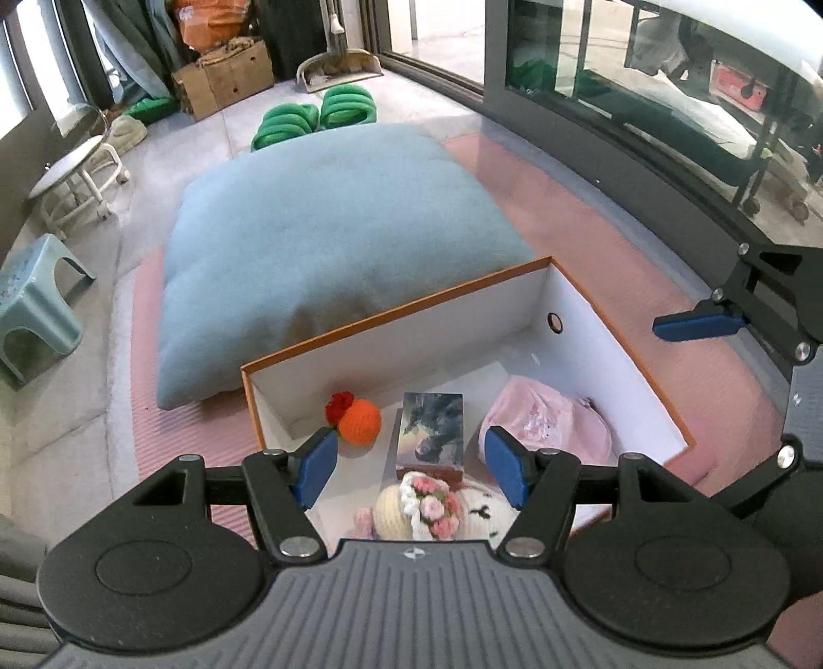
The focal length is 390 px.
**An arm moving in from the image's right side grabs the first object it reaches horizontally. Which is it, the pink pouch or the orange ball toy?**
the pink pouch

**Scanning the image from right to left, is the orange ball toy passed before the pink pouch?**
no

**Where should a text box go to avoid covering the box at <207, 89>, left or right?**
right

